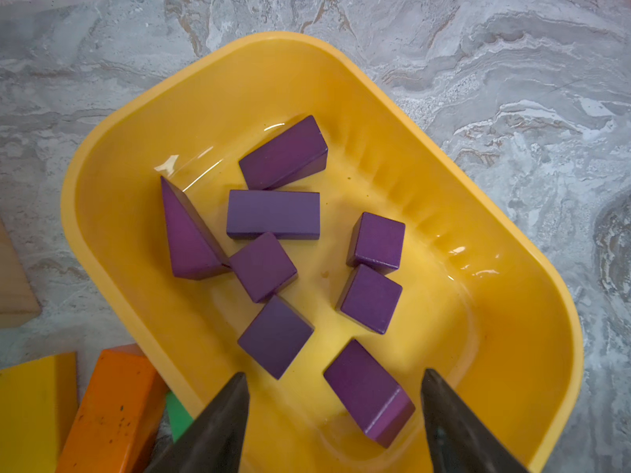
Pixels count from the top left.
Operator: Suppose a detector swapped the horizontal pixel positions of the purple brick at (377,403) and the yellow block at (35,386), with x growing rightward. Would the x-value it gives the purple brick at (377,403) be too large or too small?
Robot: too small
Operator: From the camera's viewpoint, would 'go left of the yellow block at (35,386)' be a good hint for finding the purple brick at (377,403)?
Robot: no
